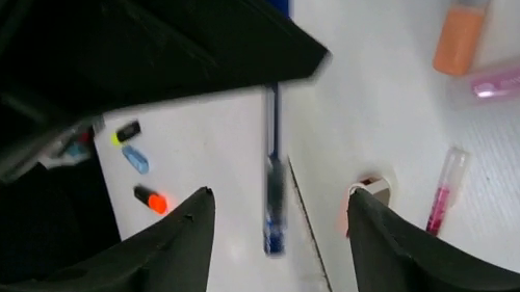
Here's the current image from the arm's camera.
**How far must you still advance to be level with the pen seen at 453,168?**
Approx. 0.099 metres.

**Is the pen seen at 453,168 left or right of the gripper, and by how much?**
Right: 0.126 metres.

